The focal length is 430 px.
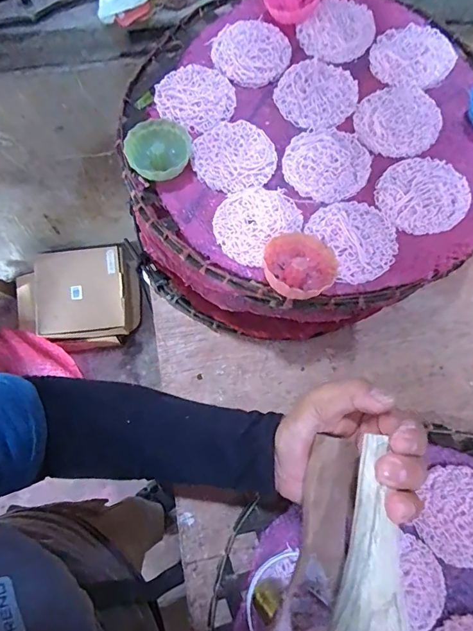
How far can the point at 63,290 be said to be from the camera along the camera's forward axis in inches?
47.66

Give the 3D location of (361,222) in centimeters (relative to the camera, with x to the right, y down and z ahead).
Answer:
(10.9, -8.2, 38.6)

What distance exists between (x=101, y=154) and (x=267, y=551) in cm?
87.9

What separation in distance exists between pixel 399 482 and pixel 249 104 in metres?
0.37

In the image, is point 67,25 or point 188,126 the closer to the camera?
point 188,126

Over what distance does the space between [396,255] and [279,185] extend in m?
0.12

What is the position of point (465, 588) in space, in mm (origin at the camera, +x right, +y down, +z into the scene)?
(195, 234, 370)

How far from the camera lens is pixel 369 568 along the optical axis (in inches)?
9.21

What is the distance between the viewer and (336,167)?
1.333 feet

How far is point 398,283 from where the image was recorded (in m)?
0.37

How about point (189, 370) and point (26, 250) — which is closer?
point (189, 370)

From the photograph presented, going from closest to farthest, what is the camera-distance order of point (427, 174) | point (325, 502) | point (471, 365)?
point (325, 502)
point (427, 174)
point (471, 365)

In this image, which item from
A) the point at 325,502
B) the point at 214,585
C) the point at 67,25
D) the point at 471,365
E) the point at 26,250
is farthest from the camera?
the point at 26,250

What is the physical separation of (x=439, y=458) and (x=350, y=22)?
1.456 feet

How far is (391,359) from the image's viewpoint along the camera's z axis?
0.45 meters

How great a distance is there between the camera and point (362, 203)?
1.300ft

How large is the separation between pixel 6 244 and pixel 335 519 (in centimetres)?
119.9

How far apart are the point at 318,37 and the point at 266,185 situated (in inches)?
7.08

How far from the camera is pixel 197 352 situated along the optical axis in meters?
0.45

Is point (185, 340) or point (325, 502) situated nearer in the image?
point (325, 502)

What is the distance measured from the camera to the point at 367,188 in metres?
0.41

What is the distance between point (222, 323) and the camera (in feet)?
1.47

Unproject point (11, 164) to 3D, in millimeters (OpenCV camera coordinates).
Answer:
(-498, -332, 918)
